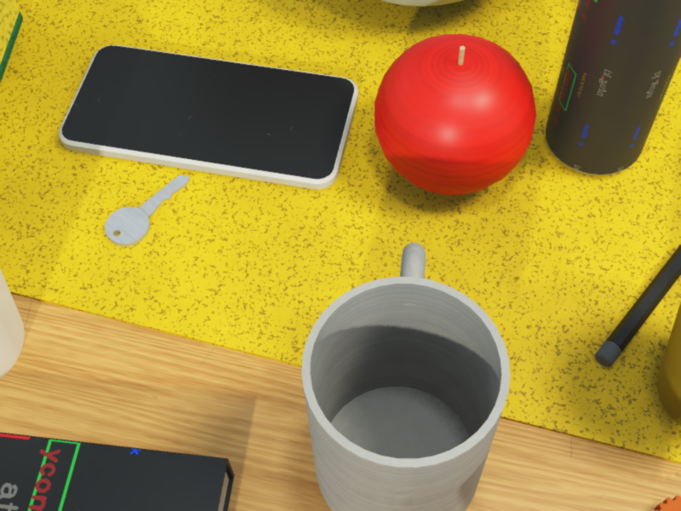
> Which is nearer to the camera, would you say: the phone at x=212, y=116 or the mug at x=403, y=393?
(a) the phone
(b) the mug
b
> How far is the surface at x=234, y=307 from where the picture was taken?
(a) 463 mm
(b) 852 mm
a
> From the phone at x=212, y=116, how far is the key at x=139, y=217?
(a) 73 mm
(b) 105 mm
a
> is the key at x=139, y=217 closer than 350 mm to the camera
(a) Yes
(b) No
b
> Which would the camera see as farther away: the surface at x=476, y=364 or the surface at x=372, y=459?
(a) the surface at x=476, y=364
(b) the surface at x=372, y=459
a
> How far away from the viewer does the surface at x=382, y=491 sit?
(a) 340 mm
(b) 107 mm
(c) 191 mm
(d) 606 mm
a
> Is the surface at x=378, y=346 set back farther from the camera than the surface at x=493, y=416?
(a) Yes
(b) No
a
